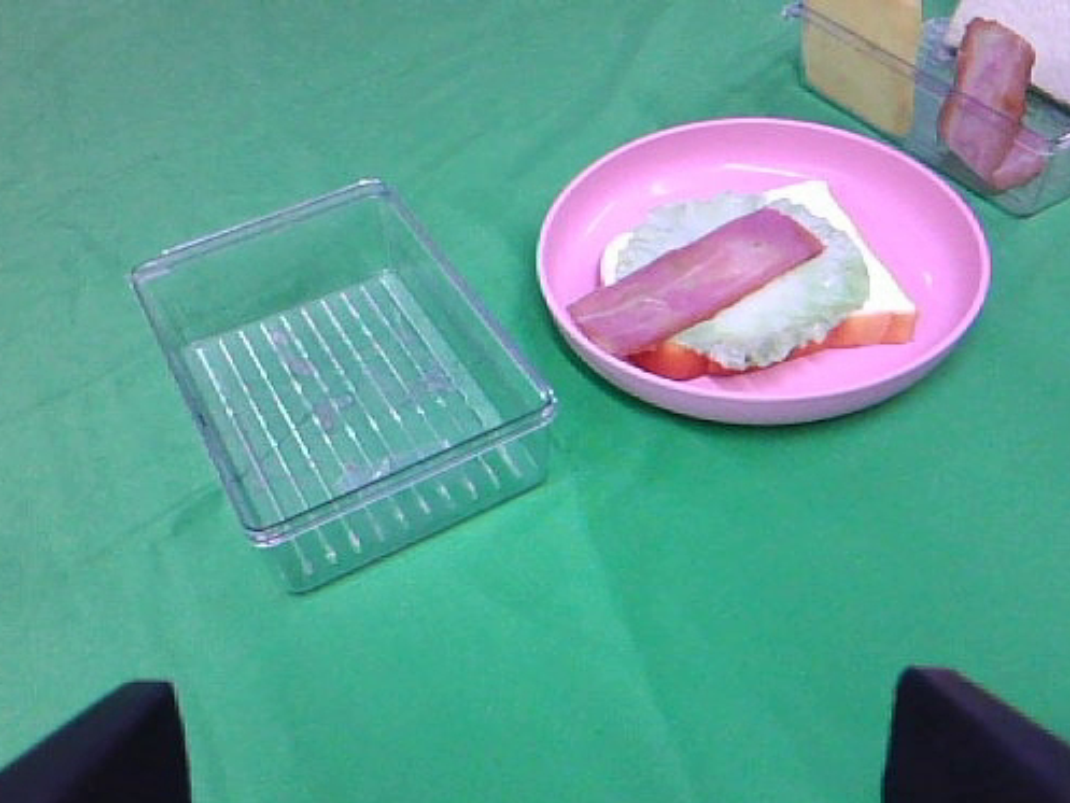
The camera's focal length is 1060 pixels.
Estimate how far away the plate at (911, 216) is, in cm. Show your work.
True span ~ 20.7 cm
Opposite edges: (539, 271), (989, 271)
Span in the image = 989 - 539 = 450 px
Distance from the camera = focal length * true span / span in the image = 1060 * 20.7 / 450 = 48.8 cm
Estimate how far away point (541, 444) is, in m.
0.445
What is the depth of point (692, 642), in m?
0.409
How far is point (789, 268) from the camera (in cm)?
50.0
